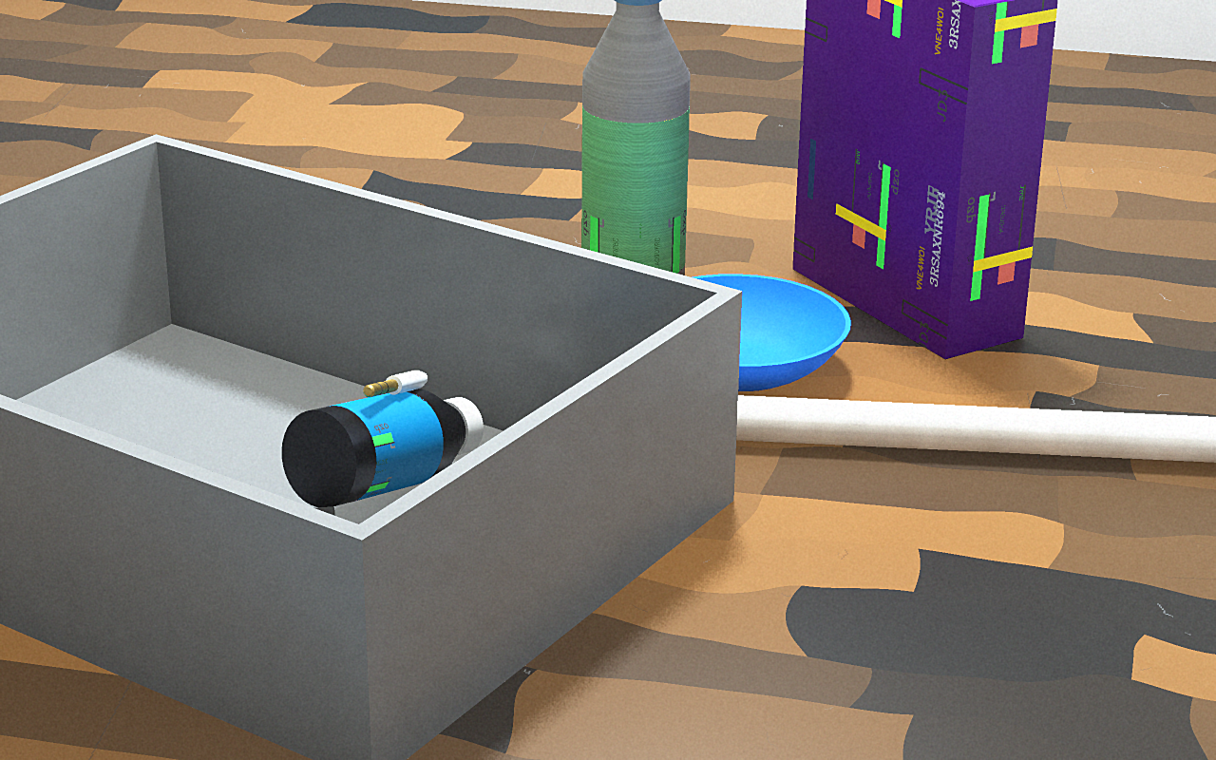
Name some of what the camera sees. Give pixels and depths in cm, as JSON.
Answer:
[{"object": "bottle", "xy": [376, 445], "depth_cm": 109.4}]

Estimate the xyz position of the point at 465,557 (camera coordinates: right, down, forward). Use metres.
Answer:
(-0.062, 0.076, 0.957)

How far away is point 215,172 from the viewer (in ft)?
4.20

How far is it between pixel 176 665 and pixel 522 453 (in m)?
0.18

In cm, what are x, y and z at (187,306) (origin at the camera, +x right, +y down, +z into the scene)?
(-25.3, -4.4, 133.7)

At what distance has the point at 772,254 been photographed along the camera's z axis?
4.810ft

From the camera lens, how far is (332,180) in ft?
5.18

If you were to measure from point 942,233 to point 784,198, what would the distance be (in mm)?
273

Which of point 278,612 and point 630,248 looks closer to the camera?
point 278,612

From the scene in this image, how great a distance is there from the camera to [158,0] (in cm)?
197.2

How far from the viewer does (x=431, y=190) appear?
1.56 meters

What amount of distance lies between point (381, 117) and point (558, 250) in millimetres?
576

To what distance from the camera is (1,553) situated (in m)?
1.03

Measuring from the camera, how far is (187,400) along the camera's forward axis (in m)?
1.26

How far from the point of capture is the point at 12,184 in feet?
5.13

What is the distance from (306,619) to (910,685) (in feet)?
0.92

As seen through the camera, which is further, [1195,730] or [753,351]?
[753,351]

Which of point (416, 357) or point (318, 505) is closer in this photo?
point (318, 505)
